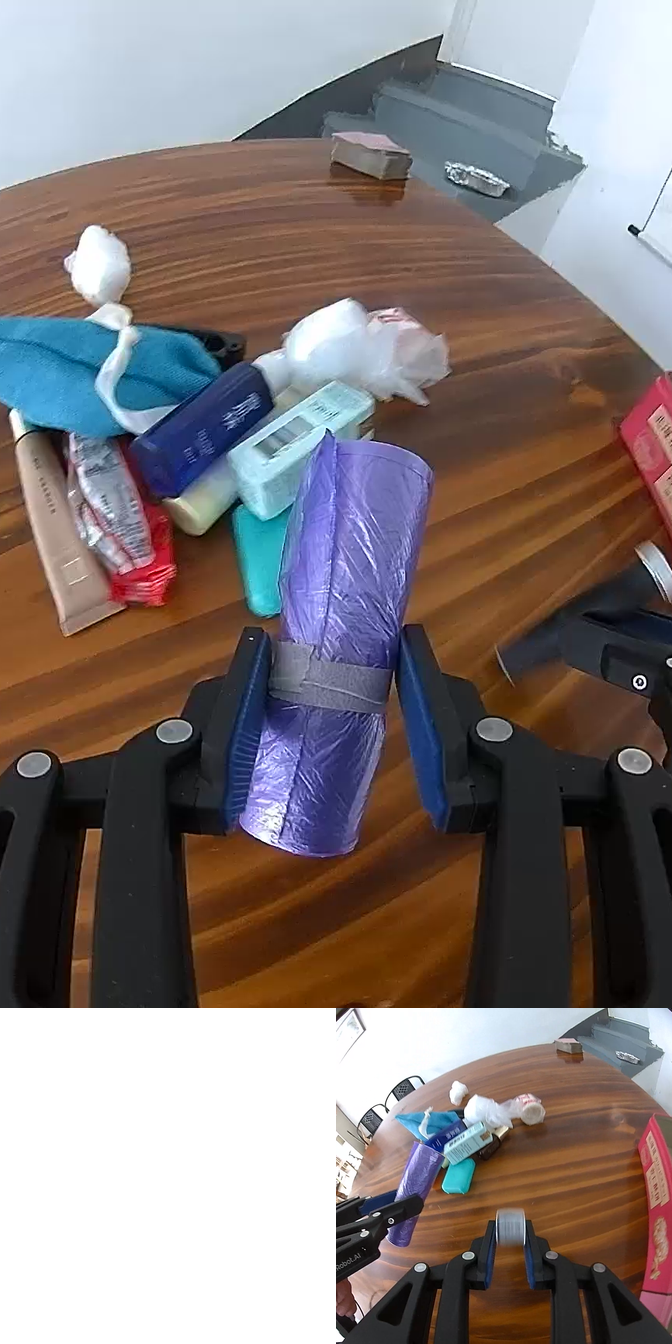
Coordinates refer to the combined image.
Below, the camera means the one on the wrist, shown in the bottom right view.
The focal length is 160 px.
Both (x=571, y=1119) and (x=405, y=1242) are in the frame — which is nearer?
(x=405, y=1242)

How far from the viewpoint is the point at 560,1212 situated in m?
0.158

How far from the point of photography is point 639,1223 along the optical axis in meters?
0.120

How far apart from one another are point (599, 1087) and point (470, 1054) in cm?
178.6

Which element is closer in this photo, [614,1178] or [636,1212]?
[636,1212]

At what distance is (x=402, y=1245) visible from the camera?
0.128m

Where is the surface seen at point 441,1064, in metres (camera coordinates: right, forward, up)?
(-0.762, 1.474, 1.359)

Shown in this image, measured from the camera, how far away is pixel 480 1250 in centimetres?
8.3

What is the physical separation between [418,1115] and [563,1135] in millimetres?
238

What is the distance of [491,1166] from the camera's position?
0.217m

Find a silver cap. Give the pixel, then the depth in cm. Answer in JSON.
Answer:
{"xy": [510, 1227], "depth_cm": 10.7}

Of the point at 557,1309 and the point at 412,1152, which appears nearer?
the point at 557,1309

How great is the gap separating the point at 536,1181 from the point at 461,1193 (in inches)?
3.89

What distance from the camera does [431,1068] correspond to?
1.487 metres

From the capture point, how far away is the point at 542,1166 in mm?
194

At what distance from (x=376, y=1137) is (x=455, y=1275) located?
0.733m

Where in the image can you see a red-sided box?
(659, 1202)

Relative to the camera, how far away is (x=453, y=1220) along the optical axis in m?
0.191

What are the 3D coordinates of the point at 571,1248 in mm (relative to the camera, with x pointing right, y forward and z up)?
(66, 135, -71)
